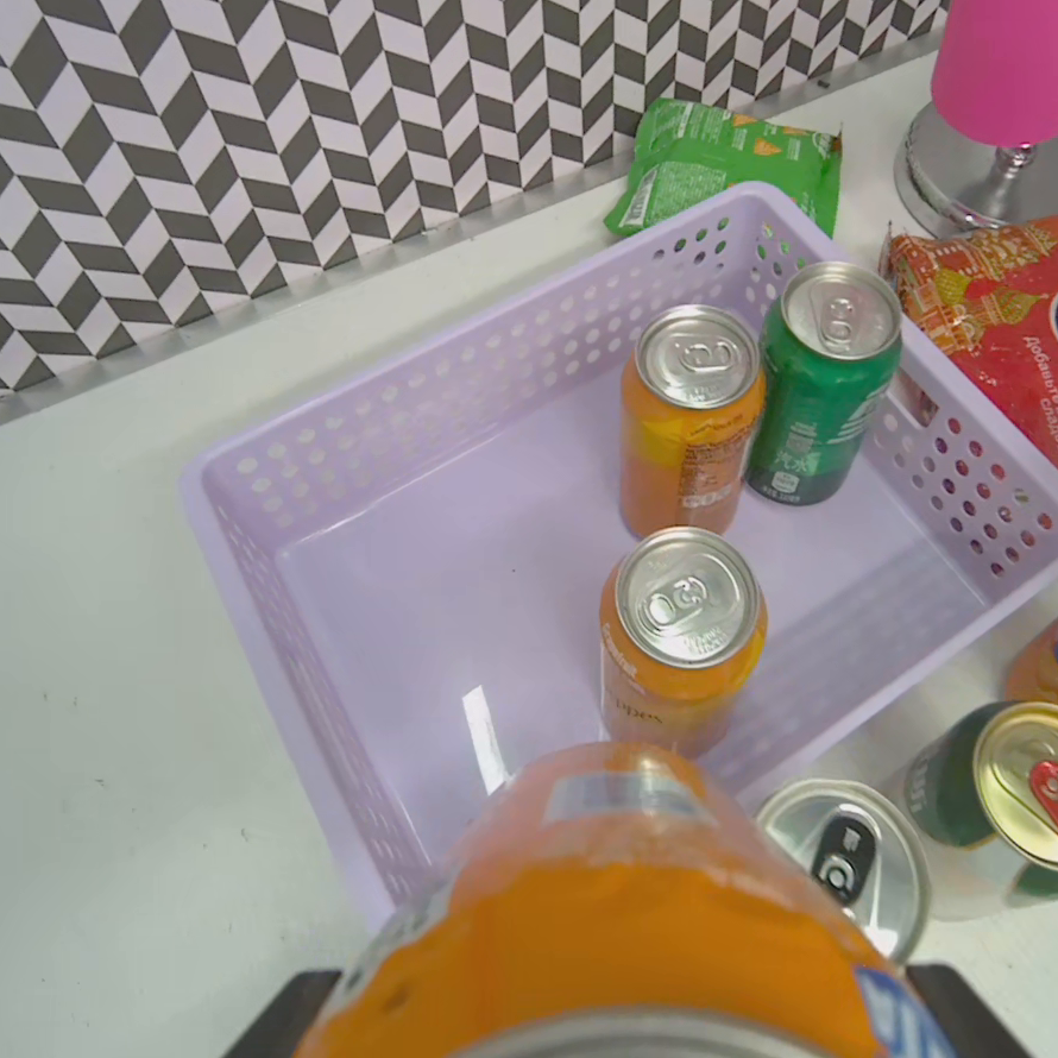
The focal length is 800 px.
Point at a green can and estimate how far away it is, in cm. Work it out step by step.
Position in the image: (830, 333)
Edge pixels: (812, 503), (842, 262)
Size in the image = √((842 − 812)² + (503 − 262)²) = 243 px
True size ≈ 11.7 cm
Distance = focal length × true size ÷ size in the image = 800 × 11.7 ÷ 243 = 38.5 cm
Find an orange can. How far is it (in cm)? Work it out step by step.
Position in the image: (679, 611)
Edge pixels: (603, 641), (763, 641)
Size in the image = 763 − 603 = 160 px
True size ≈ 6.0 cm
Distance = focal length × true size ÷ size in the image = 800 × 6.0 ÷ 160 = 30.0 cm
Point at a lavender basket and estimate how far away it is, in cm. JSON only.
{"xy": [410, 531], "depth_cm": 44.3}
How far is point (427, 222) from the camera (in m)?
0.543
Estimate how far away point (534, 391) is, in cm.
46.7
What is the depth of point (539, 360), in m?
0.447
